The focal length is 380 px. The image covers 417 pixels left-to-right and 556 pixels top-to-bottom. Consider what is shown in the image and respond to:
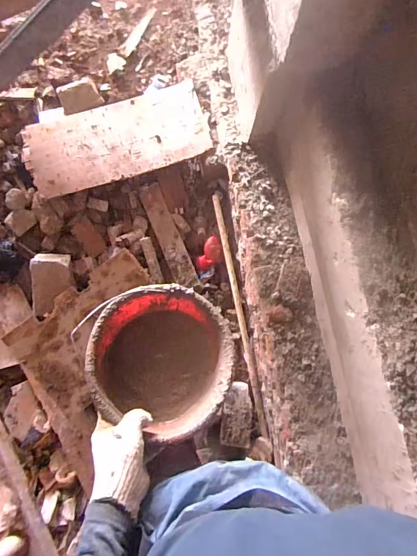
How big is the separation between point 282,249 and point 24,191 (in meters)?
0.975

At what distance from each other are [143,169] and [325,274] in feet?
2.443

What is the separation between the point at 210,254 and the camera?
140.3cm

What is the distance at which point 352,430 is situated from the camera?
1042 mm

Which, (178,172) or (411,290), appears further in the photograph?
(178,172)

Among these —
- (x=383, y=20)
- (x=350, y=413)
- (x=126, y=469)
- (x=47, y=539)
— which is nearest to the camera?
(x=126, y=469)

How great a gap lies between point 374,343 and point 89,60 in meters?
1.463

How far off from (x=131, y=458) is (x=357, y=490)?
2.623 ft

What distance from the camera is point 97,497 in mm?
481

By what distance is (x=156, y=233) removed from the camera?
144.5 centimetres

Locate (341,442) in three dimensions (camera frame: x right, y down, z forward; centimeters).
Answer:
(36.6, 45.1, 108.6)

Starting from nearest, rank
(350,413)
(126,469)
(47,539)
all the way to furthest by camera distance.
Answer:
(126,469) < (350,413) < (47,539)

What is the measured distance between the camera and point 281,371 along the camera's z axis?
3.715 ft

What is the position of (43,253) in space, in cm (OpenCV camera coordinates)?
(-62.0, -9.5, 144.2)

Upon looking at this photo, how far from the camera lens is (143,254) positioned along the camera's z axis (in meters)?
1.378

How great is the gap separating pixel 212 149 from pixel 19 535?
59.27 inches

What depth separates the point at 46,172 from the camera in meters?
1.370

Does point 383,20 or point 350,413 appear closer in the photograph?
point 383,20

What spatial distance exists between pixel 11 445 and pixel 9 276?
0.587 m

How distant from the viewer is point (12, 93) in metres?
1.432

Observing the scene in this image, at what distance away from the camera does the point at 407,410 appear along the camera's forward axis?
2.559 ft

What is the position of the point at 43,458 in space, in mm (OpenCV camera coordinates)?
(-566, 617, 1361)

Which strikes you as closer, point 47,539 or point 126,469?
point 126,469
